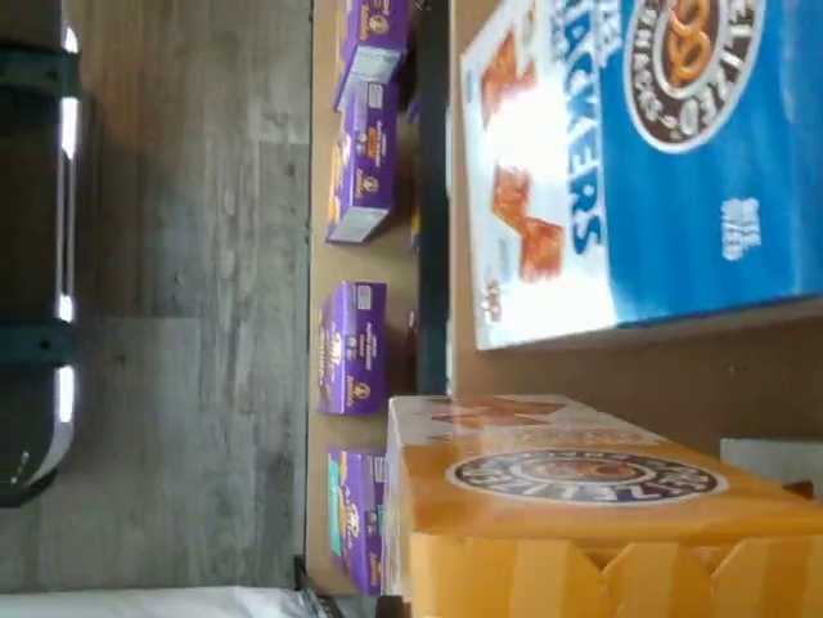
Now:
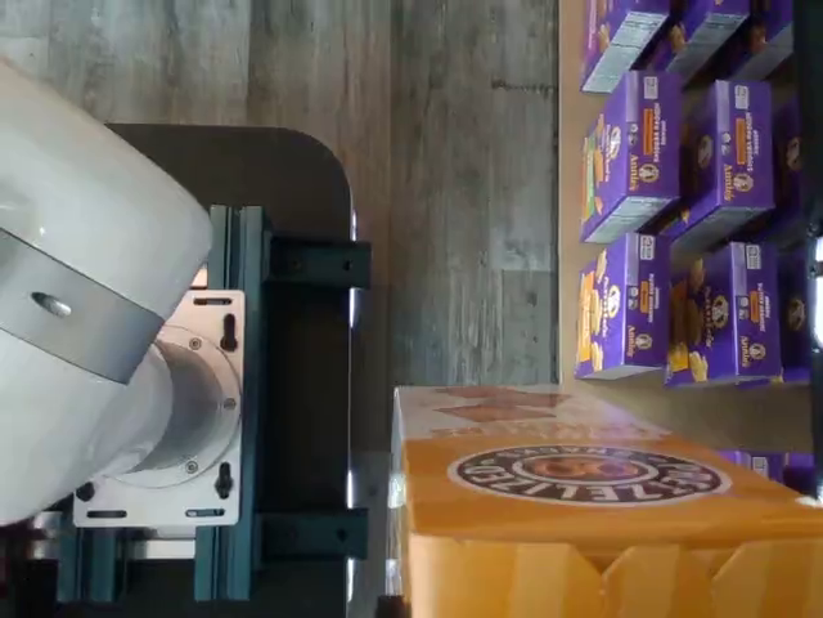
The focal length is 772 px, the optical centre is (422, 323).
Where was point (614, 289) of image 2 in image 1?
[348, 137]
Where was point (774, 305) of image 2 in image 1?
hidden
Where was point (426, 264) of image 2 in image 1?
[180, 128]
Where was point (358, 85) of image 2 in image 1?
out of view
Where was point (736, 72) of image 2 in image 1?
out of view
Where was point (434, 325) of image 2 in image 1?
[188, 190]
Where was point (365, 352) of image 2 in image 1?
[113, 214]
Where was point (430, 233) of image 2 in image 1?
[184, 97]
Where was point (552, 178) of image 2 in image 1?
[311, 51]
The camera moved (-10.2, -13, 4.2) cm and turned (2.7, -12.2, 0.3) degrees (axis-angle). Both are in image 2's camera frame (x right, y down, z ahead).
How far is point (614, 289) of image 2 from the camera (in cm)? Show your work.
In image 1: (348, 137)
Lens distortion: small
Corrected for the turn = (348, 137) rotated by (-2.7, 12.2, -0.3) degrees = (512, 175)
Shift in y = 175 − 289 = -114 px
Pixels from centre = 175 − 323 = -148 px
Depth = (focal length × move down − pixels from centre × move ahead) / shift = (772 × (-13) − (-148) × 4.2) / (-114) = (-10036 − (-621.6)) / (-114) = -9414.4 / (-114) = 82.6 cm
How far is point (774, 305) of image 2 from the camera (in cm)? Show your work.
In image 1: hidden, so can't triangulate
Depth ≈ 79.6 cm
